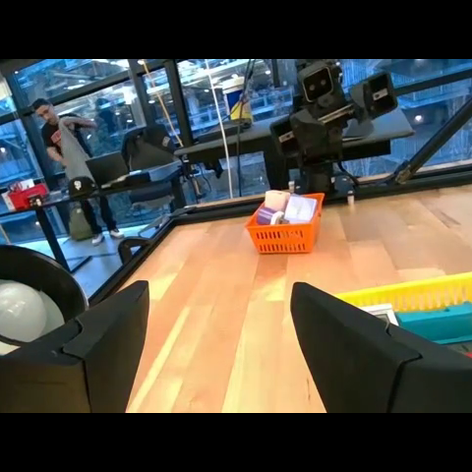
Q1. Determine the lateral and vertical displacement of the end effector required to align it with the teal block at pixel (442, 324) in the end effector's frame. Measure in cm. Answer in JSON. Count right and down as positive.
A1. {"right_cm": 21.0, "down_cm": 10.8}

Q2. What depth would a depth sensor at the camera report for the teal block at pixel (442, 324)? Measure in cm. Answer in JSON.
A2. {"value_cm": 27.4}

